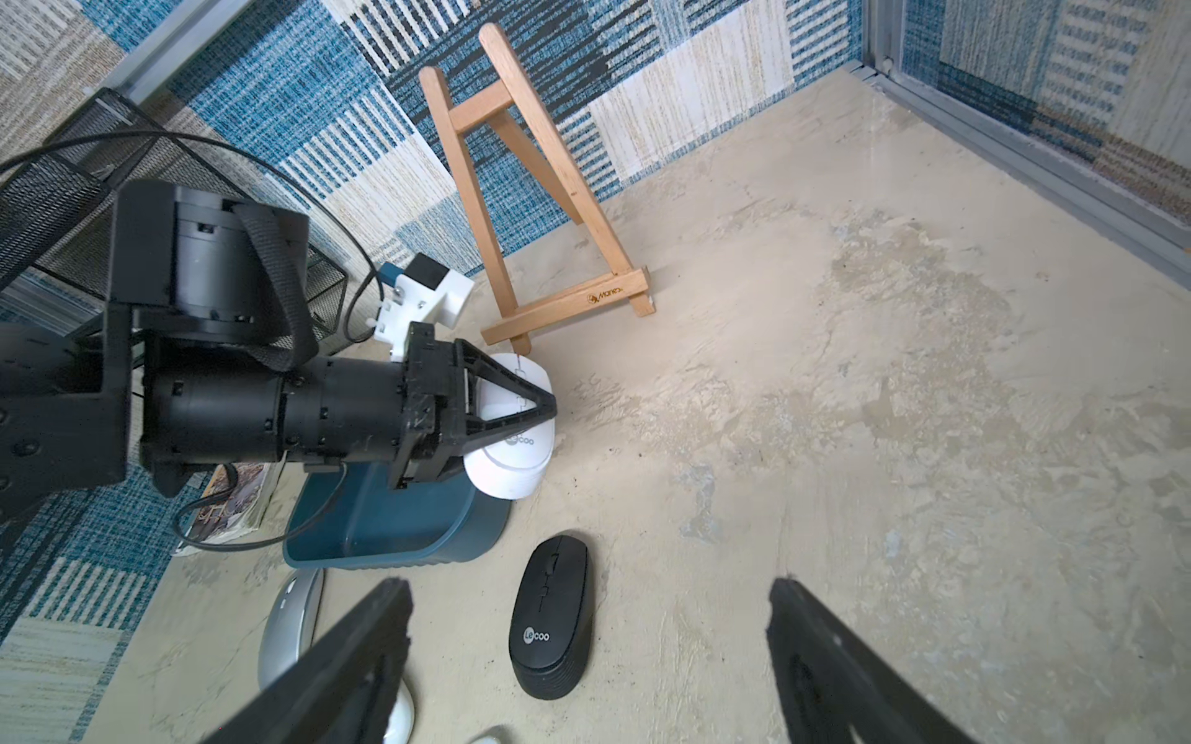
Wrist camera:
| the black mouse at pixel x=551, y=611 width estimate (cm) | 6 |
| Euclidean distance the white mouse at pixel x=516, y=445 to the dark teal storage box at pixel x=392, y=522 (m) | 0.25 |
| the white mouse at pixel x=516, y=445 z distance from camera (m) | 0.29 |
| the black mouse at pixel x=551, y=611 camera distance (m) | 0.30 |
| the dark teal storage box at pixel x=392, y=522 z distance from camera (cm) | 45 |
